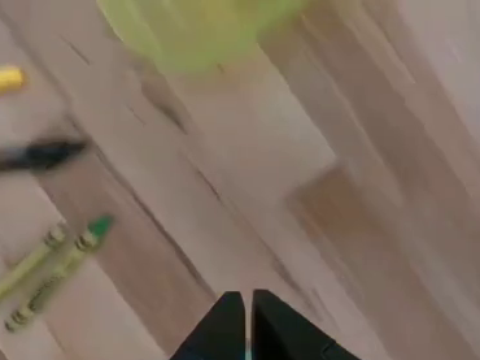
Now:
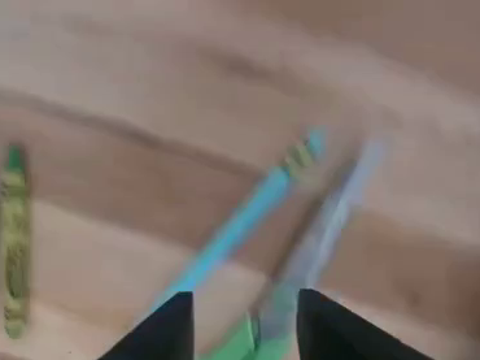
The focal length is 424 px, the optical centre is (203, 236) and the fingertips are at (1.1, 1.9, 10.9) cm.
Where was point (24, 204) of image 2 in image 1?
[83, 255]
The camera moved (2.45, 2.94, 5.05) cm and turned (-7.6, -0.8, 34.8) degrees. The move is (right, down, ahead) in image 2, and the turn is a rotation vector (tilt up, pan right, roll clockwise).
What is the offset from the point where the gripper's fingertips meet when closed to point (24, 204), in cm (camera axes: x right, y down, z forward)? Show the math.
Match in image 1: (83, 255)
Lens distortion: small
Without the rotation = (83, 255) rotated by (7.6, 0.8, -34.8) degrees = (105, 265)
Shift in x = 105 - 24 = 81 px
Pixels from centre = 105 - 203 = -98 px
Depth = (focal length * move right - pixels from centre * move ahead) / shift = (424 * 2.45 - (-98) * 5.05) / 81 = (1038.8 - (-494.9)) / 81 = 1533.7 / 81 = 18.9 cm
Right of the camera = (x - centre x) * depth / focal length = (24 - 203) * 18.9 / 424 = -8.0 cm
Down from the camera = (y - centre y) * depth / focal length = (204 - 236) * 18.9 / 424 = -1.4 cm
Offset = (right, down, depth) - fingertips = (-8.0, -1.4, 18.9) - (1.1, 1.9, 10.9) = (-9.1, -3.3, 8.0) cm
Between the fingers? no
